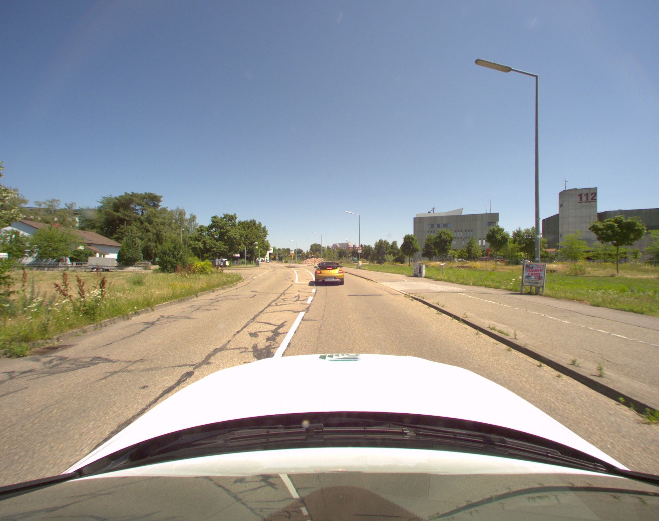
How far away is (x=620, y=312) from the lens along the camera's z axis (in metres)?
6.11

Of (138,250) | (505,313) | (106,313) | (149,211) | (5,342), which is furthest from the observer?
(149,211)

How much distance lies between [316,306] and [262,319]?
79.0 inches

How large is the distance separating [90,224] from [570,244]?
11770 centimetres

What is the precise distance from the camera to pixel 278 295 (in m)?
11.6

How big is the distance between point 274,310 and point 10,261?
6.56 m

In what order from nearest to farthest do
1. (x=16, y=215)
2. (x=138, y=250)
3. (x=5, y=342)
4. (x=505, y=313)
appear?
(x=5, y=342) < (x=505, y=313) < (x=16, y=215) < (x=138, y=250)

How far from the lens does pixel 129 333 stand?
595cm

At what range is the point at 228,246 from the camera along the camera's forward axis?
44076 mm

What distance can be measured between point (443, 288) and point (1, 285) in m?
14.7

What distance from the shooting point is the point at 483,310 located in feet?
22.1

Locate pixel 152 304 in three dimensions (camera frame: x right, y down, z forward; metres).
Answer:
(-5.92, 1.46, 8.63)

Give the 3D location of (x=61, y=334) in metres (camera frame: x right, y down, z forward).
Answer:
(-5.75, 1.58, 5.59)

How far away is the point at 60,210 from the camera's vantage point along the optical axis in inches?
3121

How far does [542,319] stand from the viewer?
561 centimetres

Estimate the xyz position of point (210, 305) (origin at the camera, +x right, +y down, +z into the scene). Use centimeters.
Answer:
(-442, 165, 953)

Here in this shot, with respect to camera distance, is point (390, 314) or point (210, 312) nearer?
point (390, 314)

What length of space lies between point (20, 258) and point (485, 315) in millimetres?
11998

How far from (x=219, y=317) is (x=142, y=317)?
2.40m

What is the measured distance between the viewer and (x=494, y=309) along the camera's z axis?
267 inches

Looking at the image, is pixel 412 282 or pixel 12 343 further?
pixel 412 282

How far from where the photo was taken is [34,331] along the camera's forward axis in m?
5.20

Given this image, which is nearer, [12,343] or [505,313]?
[12,343]
